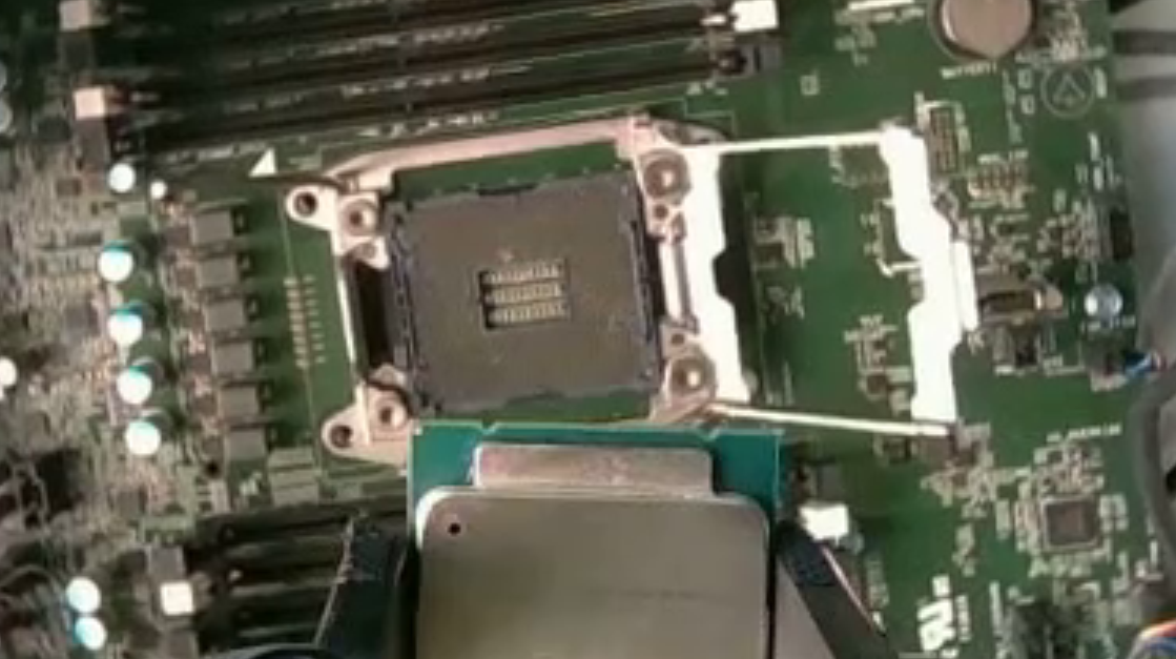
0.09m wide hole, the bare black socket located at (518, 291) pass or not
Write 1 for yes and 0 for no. 1
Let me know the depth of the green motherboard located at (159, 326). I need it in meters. That's 0.297m.
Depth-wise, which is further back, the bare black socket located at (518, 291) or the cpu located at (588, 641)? The bare black socket is the farther one.
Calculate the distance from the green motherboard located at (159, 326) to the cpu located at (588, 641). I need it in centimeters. approx 17.6cm
